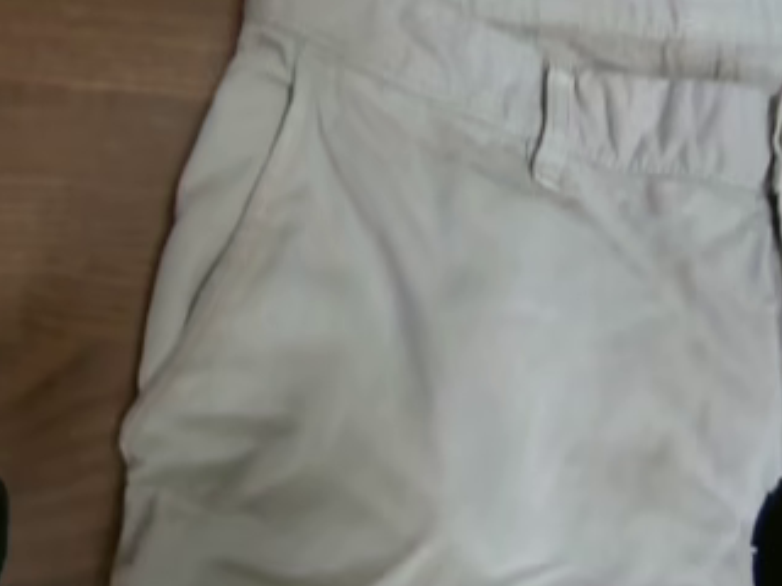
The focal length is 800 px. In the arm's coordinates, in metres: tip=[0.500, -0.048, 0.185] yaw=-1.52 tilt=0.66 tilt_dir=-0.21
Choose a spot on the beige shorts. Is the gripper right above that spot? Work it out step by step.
Beige shorts: at (653, 235)
Spot straight below the gripper: (276, 412)
Offset right in the image ≈ 0.147 m
Offset up in the image ≈ 0.068 m
Image right, in the arm's axes = (cos(yaw), sin(yaw)) = (cos(-1.52), sin(-1.52)) = (0.051, -0.999)
Image up, in the arm's axes = (-sin(yaw), cos(yaw)) = (0.999, 0.051)
Move = offset right · image right + offset up · image up = 0.147 · (0.051, -0.999) + 0.068 · (0.999, 0.051) = (0.075, -0.143) m
Goal = tip + move = (0.500, -0.048) + (0.075, -0.143) = (0.575, -0.191) m
Distance to move = √(0.075² + (-0.143)²) = 0.161 m
Lined up (within 0.02 m)? 0.161 ≥ 0.02, so no
